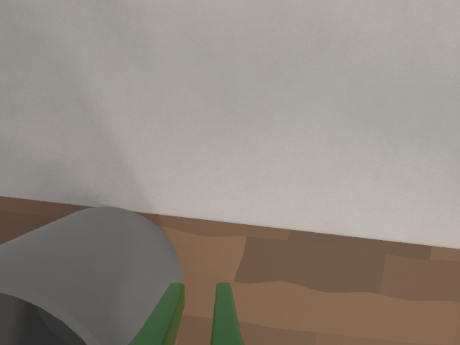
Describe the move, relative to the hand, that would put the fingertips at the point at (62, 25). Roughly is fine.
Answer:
Left 8cm, up 11cm, forward 8cm.
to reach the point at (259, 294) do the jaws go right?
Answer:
Yes.
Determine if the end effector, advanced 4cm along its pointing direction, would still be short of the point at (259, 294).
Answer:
Yes.
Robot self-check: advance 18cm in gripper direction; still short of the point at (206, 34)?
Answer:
No.
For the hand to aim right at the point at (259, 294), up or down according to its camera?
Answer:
Down.
